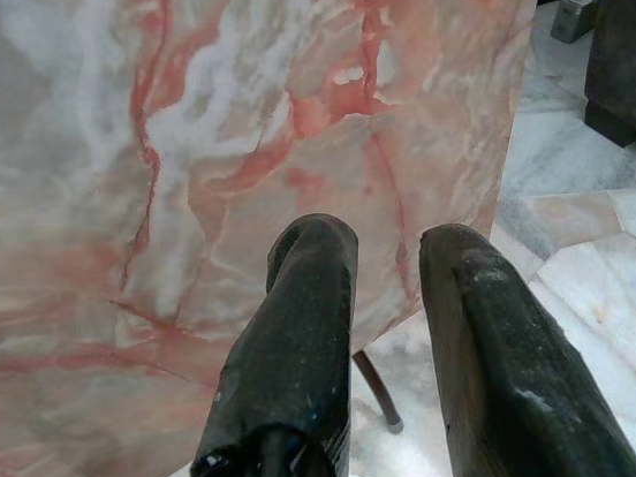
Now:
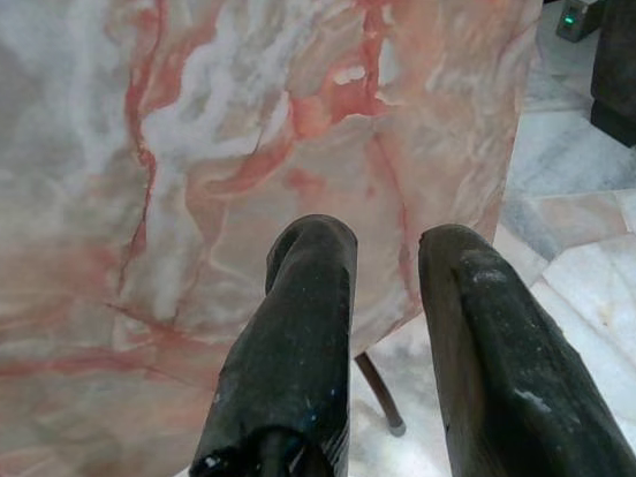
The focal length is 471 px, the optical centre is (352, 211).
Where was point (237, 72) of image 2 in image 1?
[239, 72]
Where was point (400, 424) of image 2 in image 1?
[398, 422]
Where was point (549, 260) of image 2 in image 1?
[544, 259]
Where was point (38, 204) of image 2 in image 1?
[44, 201]
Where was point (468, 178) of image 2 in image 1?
[464, 176]
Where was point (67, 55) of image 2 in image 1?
[74, 56]
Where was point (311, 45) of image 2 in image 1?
[311, 46]
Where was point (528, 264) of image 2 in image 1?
[523, 263]
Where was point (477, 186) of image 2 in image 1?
[473, 184]
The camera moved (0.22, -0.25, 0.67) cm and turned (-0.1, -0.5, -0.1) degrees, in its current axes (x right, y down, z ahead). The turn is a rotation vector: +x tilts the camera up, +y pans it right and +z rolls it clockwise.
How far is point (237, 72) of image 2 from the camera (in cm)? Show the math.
Same point in image 1: (239, 72)
Lens distortion: small
With the camera's turn undone = (239, 72) rotated by (0.1, 0.5, 0.1) degrees = (244, 71)
Parallax in x = 244 − 237 = 7 px, too small to triangulate
Depth by eye ≈ 27.1 cm
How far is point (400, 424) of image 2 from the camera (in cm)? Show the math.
Same point in image 1: (398, 422)
Lens distortion: small
With the camera's turn undone = (398, 422) rotated by (0.1, 0.5, 0.1) degrees = (402, 421)
Parallax in y = 421 − 424 = -3 px, too small to triangulate
Depth by eye ≈ 75.7 cm
